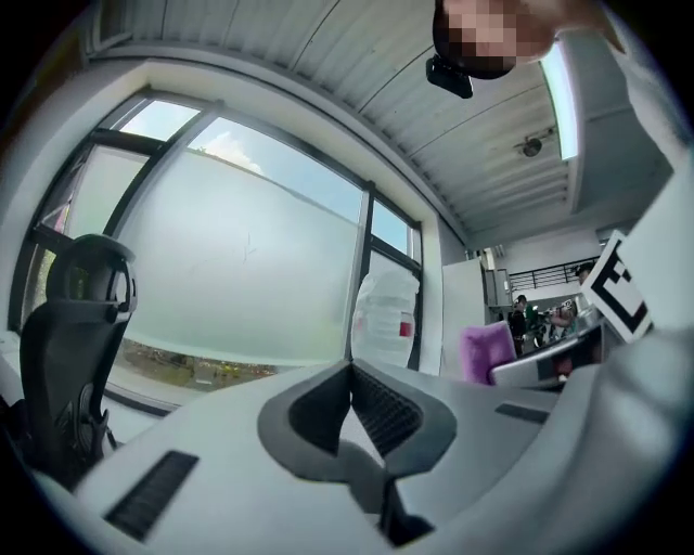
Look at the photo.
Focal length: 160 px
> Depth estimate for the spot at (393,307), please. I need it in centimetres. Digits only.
61.3
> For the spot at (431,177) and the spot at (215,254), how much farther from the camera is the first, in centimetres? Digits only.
87.5
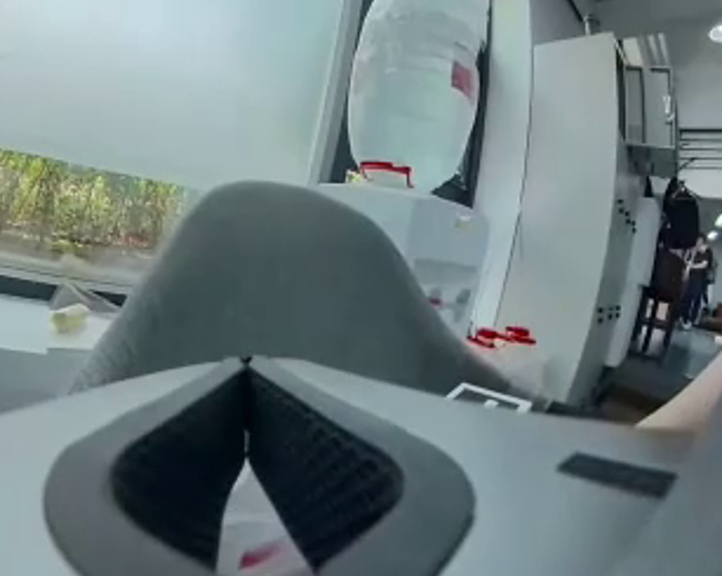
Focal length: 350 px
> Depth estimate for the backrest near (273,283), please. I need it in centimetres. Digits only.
31.7
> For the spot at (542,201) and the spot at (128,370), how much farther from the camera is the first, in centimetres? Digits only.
141.2
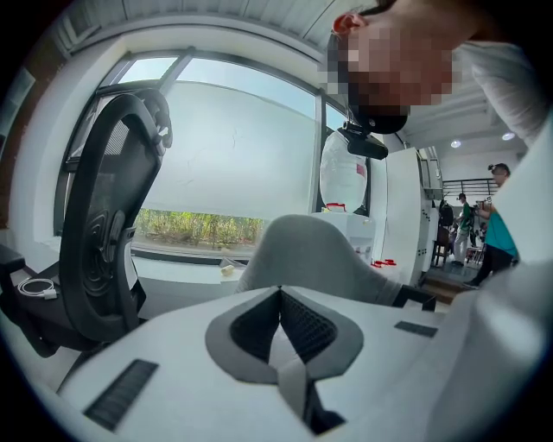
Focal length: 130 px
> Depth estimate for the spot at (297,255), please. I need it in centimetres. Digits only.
31.8
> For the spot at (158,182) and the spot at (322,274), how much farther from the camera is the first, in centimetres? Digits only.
43.9
